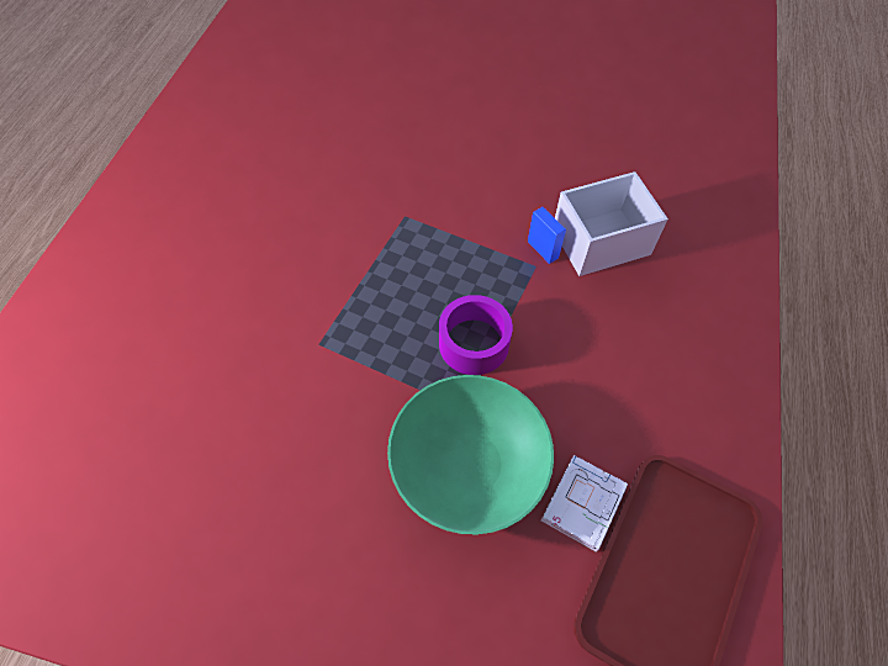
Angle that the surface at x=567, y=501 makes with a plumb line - 90 deg
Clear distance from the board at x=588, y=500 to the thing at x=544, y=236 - 300 mm
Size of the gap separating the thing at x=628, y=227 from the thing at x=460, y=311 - 146 mm
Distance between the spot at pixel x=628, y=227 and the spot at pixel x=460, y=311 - 311 mm
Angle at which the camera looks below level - 60 deg
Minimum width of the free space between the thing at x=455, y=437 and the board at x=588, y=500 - 26 mm
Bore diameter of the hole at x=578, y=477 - 23 mm
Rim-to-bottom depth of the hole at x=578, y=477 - 6 mm
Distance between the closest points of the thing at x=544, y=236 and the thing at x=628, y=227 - 15 mm
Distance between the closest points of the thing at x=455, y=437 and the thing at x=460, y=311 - 27 mm
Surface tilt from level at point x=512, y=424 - 41 deg
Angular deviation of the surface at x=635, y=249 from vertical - 0 deg
